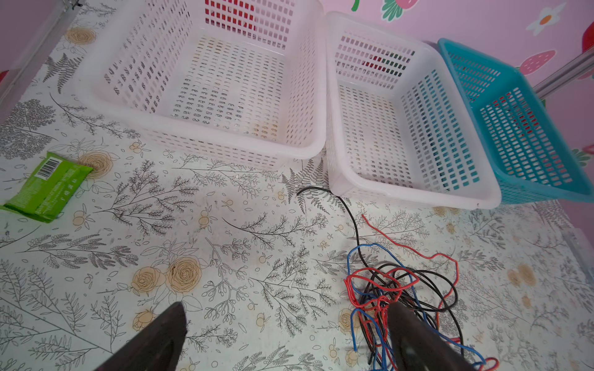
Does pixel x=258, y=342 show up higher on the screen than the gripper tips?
No.
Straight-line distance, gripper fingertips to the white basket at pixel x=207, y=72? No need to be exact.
41 cm, roughly.
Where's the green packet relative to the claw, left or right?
The answer is left.
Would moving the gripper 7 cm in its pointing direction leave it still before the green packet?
Yes
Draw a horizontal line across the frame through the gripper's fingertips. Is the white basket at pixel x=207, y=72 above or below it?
In the frame, the white basket at pixel x=207, y=72 is above the gripper's fingertips.
